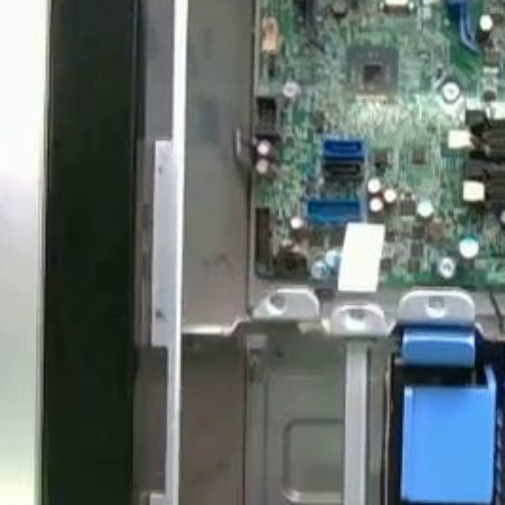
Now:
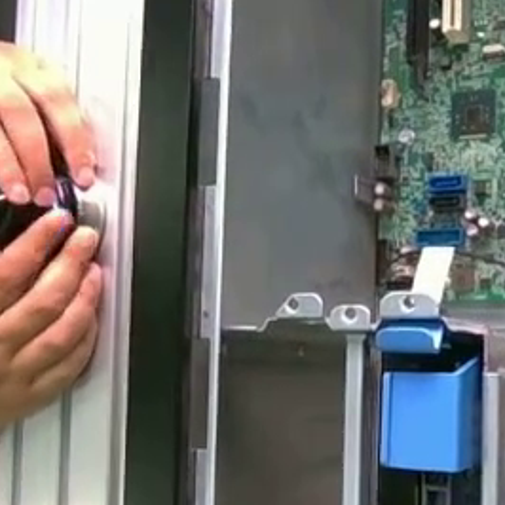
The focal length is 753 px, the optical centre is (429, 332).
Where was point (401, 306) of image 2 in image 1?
[427, 309]
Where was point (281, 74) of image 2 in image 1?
out of view
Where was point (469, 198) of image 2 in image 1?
[368, 167]
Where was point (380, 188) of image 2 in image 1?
[264, 149]
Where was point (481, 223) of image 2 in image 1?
[387, 197]
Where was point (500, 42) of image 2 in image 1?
out of view
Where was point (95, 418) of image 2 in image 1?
out of view
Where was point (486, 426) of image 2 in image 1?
out of view
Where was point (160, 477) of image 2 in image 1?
out of view
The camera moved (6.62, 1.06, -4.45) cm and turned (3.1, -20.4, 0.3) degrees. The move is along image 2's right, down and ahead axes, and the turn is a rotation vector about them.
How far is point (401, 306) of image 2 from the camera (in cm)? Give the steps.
In image 1: (427, 309)
Lens distortion: small
Corrected for the turn = (427, 309) rotated by (-3.1, 20.4, -0.3) degrees = (707, 349)
Disparity in x = 707 - 401 = 306 px
Pixels from centre = 707 - 429 = 278 px
Depth = (focal length · move right - pixels from centre · move ahead) / disparity = (753 · 6.62 - 278 · (-4.45)) / 306 = (4984.86 - (-1237.1)) / 306 = 6221.96 / 306 = 20.3 cm
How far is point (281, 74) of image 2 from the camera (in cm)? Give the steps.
In image 1: out of view, so can't triangulate
Depth by eye ≈ 29.3 cm
